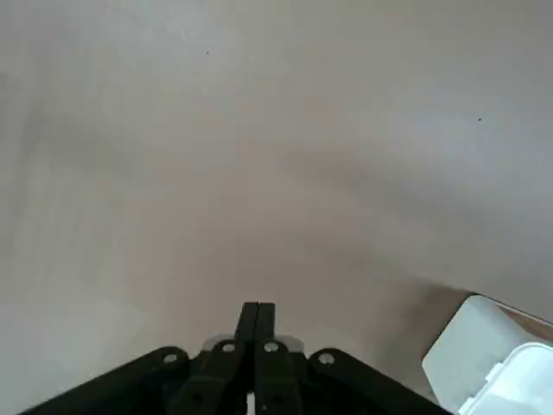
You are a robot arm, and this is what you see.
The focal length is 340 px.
Tell me how far into the scene the white preservation box located at (492, 364) sits, measured from the camera.
Roughly 35.2 centimeters from the viewpoint.
What's the straight distance from the white preservation box located at (492, 364) over to the spot at (358, 399)?
Approximately 35.5 centimeters.
Distance between the spot at (360, 322) and the spot at (55, 72) please
46.4 centimeters or so.
Distance of the spot at (360, 322) from the lens?
45.0 centimeters from the camera.
Compute the depth of the spot at (55, 72) in camera coordinates.
The spot at (55, 72) sits about 34.6 centimeters away.
Depth reading at the spot at (288, 148)?
Close to 37.4 centimeters.
Checking: how far is the spot at (358, 399) from my camera right now?
It's 8.7 centimeters away.
How far from the spot at (227, 100) is the spot at (241, 43)?
roughly 5.8 centimeters
